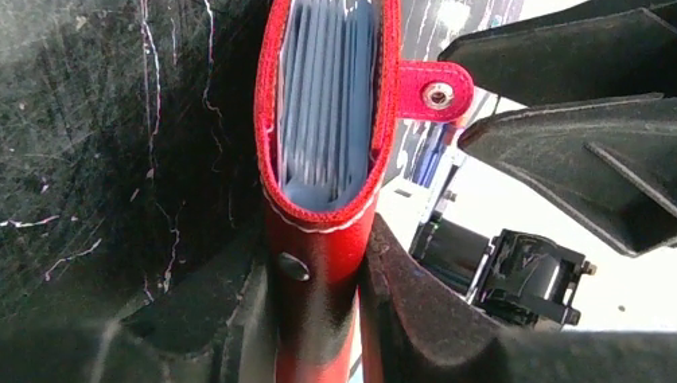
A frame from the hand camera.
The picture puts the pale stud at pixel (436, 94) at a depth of 12.1 cm.
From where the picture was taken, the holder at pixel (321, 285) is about 11.2 cm away.
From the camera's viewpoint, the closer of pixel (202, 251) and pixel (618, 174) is pixel (202, 251).
